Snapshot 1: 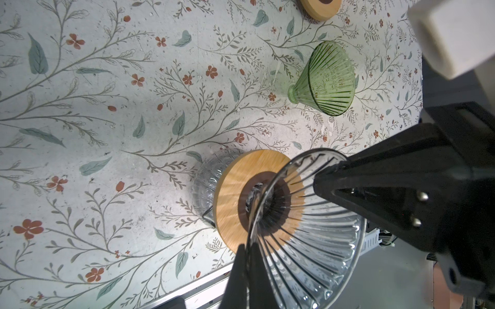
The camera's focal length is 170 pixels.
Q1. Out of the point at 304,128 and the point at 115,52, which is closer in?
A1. The nearer one is the point at 115,52.

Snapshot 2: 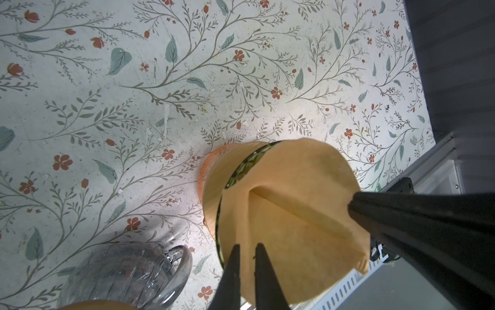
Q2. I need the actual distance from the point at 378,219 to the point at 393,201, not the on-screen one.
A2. They're about 0.4 inches apart.

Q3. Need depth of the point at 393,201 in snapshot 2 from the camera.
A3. Its depth is about 3.1 inches.

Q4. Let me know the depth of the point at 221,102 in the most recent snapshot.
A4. About 9.6 inches.

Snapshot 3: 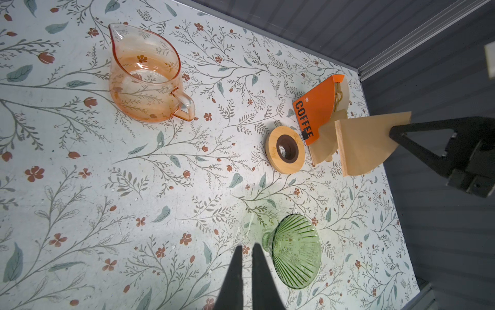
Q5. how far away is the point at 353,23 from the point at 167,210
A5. Around 26.6 inches, point to point.

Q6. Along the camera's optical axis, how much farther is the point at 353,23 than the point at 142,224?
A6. Estimated 10.7 inches.

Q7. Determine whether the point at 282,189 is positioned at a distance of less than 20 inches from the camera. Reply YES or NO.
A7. YES

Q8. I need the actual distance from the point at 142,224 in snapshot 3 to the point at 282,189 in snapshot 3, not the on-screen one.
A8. roughly 10.3 inches

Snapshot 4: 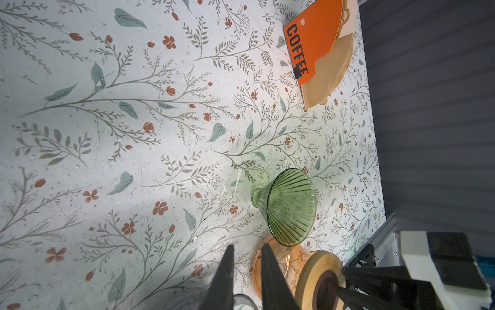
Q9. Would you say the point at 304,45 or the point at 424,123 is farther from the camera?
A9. The point at 424,123.

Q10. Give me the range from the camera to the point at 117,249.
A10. Maybe 7.5 inches.

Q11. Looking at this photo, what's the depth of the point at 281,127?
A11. It's about 13.3 inches away.

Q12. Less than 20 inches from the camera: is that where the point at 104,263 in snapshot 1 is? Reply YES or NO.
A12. YES

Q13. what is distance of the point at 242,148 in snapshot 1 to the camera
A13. The depth is 10.8 inches.

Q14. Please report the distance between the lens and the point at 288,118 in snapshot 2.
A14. The depth is 11.1 inches.

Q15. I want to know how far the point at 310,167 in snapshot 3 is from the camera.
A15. Its depth is about 16.9 inches.

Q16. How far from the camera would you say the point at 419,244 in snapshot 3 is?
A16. Around 22.6 inches.

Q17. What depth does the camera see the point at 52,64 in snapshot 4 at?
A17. 6.6 inches from the camera.

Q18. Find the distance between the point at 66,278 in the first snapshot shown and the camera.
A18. 7.4 inches or so.

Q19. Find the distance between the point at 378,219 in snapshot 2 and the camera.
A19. I'd say 3.1 inches.

